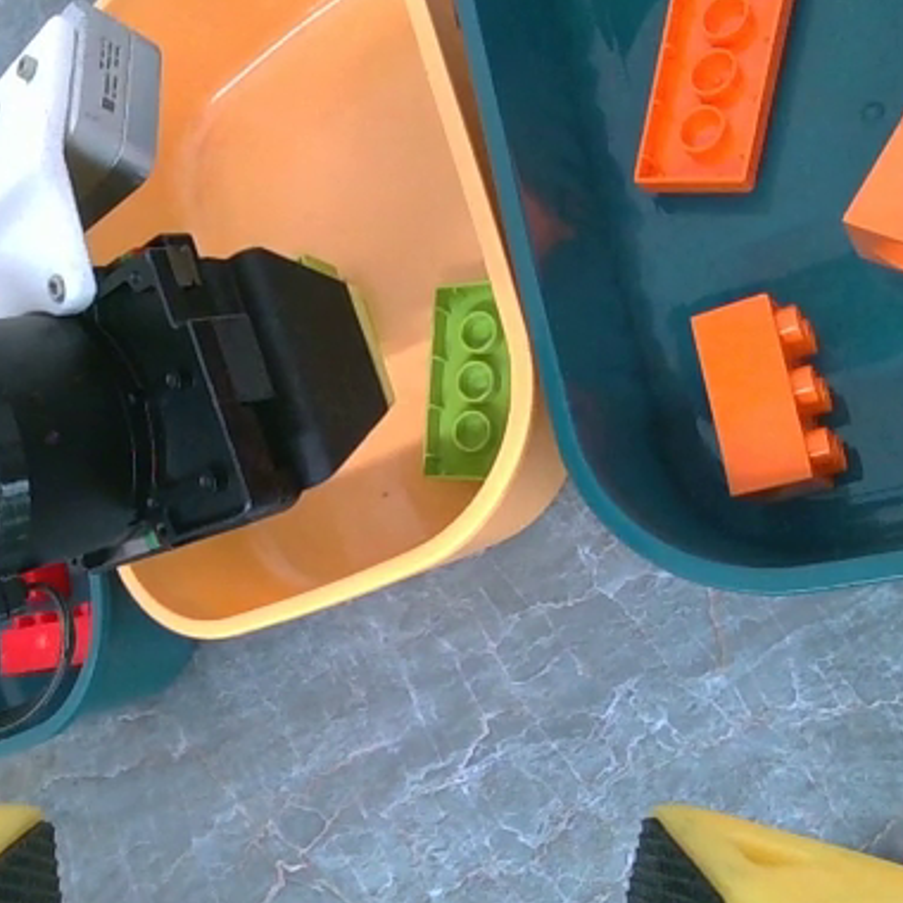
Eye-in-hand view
[INFO] the orange brick at [754, 393] real width (mm): 28
[INFO] the orange brick at [754, 393] overall length (mm): 49
[INFO] camera range to the orange brick at [754, 393] (mm): 227
